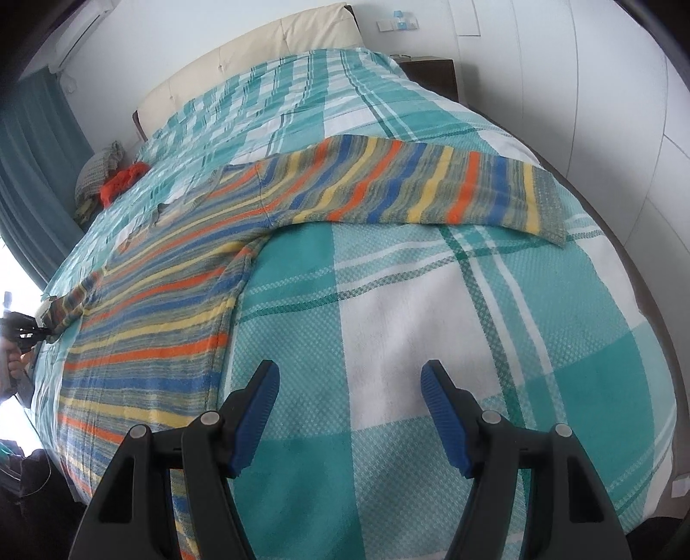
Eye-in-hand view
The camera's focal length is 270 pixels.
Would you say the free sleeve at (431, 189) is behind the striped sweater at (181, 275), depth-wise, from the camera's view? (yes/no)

no

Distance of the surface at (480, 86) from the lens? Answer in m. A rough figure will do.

1.08

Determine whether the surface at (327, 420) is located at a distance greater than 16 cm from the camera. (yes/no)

no

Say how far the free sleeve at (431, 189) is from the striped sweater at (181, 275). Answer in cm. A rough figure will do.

25

